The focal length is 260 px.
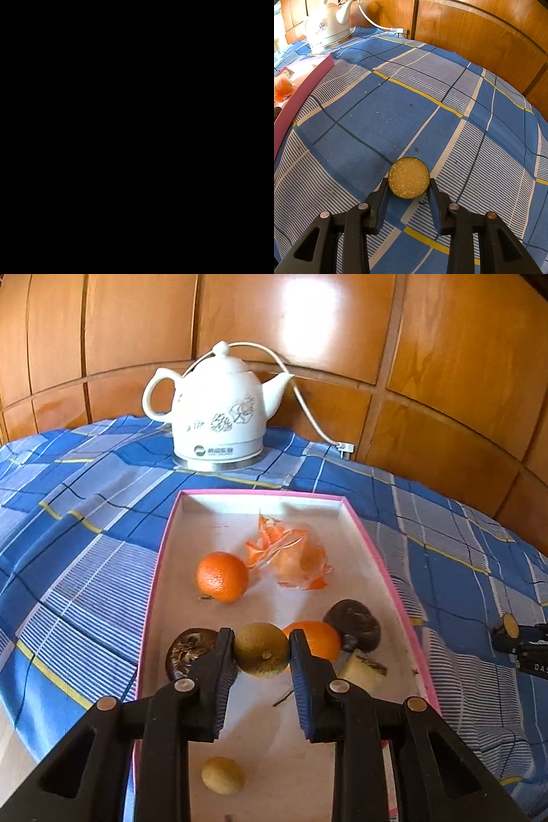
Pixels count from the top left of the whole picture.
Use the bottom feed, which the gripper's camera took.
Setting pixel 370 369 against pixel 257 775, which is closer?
pixel 257 775

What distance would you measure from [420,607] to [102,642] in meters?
0.272

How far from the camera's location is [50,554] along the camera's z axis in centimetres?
19.5

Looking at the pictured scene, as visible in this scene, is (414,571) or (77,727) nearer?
(77,727)

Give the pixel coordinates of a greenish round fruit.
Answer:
(262,650)

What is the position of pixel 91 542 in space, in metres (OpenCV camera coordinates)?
(-0.197, -0.010, 0.230)

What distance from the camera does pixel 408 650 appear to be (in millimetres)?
166

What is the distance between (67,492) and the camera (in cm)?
27.6

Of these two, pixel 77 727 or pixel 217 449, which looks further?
pixel 217 449

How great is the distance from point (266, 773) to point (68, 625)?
0.613ft

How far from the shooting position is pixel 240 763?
112mm

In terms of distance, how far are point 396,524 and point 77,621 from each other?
383 mm

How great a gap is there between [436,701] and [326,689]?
0.121 meters

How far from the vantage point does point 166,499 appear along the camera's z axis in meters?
0.298

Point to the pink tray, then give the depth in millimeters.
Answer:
(354, 573), 241 millimeters

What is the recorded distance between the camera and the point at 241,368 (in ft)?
1.008

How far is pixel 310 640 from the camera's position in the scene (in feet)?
0.473

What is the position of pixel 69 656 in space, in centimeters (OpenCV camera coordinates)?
(-15.6, 8.0, 13.9)

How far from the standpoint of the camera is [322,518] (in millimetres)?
297
